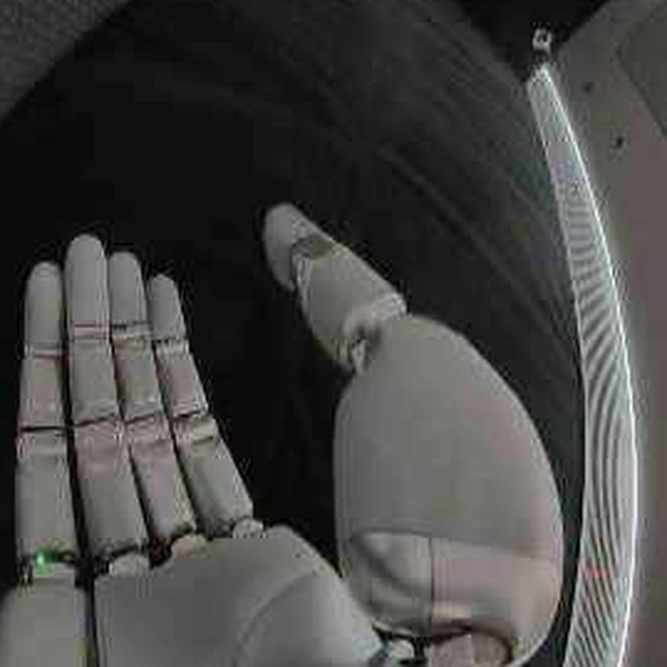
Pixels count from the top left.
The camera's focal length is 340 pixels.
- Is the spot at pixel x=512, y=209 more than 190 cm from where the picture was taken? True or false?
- False
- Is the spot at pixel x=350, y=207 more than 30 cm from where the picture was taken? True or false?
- True
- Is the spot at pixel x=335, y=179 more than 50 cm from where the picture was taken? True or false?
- True
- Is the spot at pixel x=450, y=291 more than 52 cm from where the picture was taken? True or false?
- True
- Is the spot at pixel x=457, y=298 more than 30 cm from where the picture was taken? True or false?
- True
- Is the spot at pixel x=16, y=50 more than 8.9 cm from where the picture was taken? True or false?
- True
